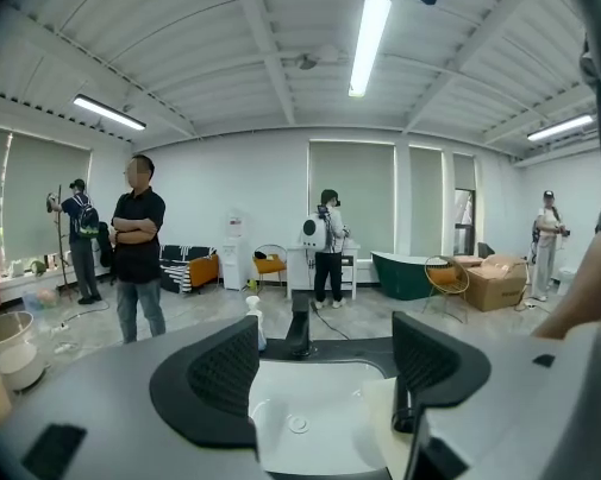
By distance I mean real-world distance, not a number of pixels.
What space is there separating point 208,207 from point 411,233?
144.88 inches

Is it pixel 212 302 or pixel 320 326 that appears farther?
pixel 212 302

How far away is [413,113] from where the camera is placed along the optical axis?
198.4 cm

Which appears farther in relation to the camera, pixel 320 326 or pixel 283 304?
pixel 283 304

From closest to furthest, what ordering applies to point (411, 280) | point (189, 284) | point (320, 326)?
point (320, 326) < point (411, 280) < point (189, 284)

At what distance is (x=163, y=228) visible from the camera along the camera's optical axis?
3.251 metres

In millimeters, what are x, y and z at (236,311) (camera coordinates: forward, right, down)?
(2185, -829, 915)

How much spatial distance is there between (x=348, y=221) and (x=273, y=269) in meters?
1.473

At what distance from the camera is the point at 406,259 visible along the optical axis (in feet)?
7.653

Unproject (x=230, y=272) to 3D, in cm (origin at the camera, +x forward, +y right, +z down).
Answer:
(286.1, -114.8, 53.5)

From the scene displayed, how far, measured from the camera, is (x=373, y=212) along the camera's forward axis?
9.515ft

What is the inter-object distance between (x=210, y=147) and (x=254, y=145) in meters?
0.879

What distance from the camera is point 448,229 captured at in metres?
2.661

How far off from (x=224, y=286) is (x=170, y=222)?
5.633ft

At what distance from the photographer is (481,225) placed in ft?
8.184

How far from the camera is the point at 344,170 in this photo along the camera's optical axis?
2869 mm

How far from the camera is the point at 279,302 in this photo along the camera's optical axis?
2475mm

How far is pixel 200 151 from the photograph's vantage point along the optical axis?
9.831 feet

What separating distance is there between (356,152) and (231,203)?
2362 millimetres

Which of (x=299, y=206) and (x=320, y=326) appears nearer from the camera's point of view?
(x=320, y=326)

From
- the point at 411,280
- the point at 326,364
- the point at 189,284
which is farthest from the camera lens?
the point at 189,284

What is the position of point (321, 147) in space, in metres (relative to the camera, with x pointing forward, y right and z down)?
(2.865, 0.343, -1.609)

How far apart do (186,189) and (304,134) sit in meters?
2.405
